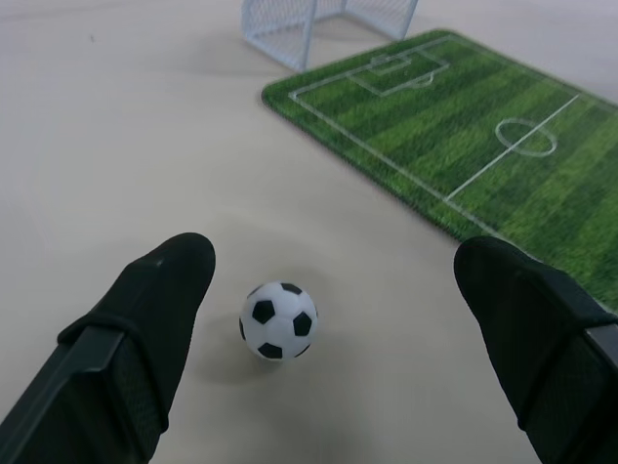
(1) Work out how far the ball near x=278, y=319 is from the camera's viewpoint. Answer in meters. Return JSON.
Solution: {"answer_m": 0.104}
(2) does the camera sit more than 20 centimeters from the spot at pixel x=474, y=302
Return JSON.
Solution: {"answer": false}
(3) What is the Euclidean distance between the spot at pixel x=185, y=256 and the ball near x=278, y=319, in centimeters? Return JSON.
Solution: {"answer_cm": 3.1}
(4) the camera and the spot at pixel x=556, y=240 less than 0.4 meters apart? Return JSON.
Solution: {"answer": true}
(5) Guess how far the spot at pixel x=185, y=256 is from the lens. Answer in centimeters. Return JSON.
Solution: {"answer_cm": 8.8}
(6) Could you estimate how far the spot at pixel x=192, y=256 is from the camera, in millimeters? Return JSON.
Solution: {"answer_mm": 94}
